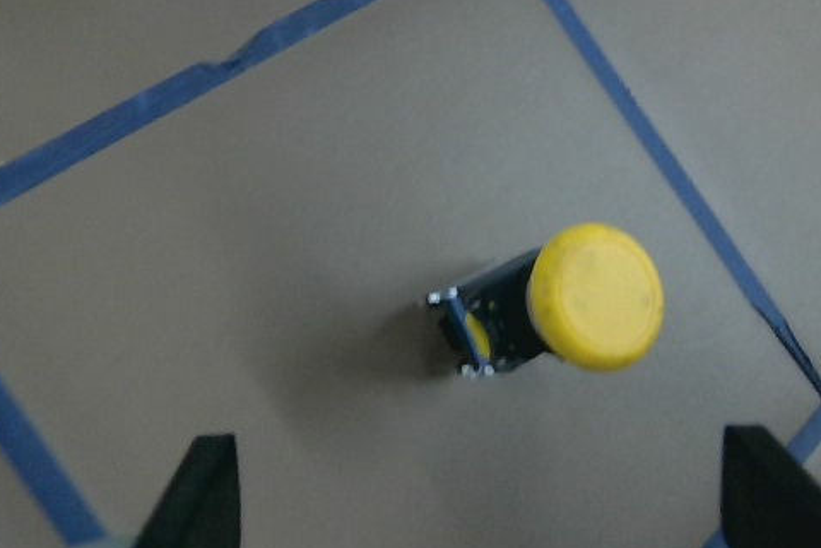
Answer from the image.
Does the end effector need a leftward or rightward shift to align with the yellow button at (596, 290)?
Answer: right
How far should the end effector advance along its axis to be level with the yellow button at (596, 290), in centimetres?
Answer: 4.5
